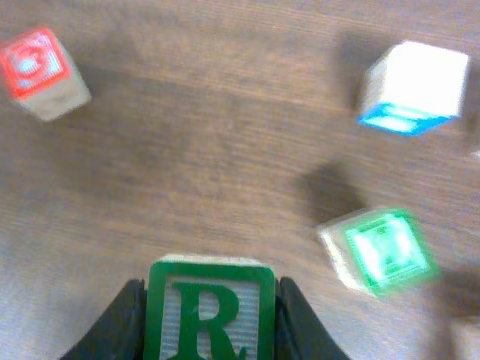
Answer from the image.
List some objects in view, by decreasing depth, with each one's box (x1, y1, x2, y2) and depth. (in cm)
1. blue and white block: [359, 41, 469, 136], 15.4 cm
2. wooden toy block: [318, 208, 438, 296], 14.3 cm
3. green and white block: [144, 255, 276, 360], 7.3 cm

